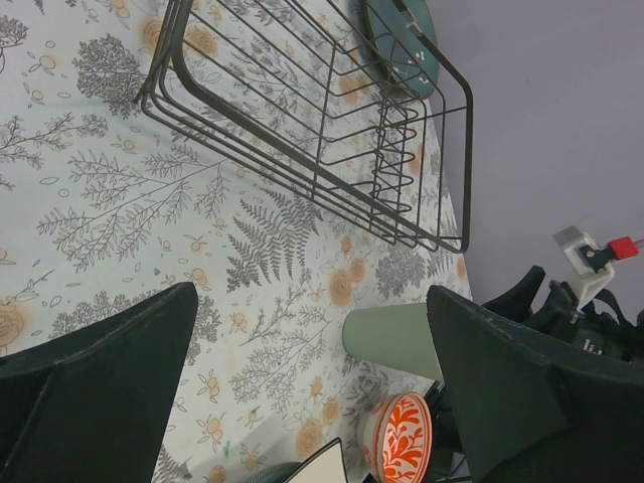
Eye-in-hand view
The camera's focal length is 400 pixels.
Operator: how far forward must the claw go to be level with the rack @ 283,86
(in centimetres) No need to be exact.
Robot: Approx. 33 centimetres.
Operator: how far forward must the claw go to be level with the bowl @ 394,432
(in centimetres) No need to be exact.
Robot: Approx. 6 centimetres.
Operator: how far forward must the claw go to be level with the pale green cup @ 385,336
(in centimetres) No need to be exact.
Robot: Approx. 12 centimetres.
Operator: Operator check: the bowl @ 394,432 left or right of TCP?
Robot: Right.
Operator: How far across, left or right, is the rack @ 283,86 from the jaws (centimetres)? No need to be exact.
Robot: 4 centimetres to the left.
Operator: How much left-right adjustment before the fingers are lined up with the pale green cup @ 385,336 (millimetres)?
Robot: 79 millimetres to the right.
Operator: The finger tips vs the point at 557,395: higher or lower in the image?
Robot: Higher.
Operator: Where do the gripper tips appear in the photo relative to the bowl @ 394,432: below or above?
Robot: Above.
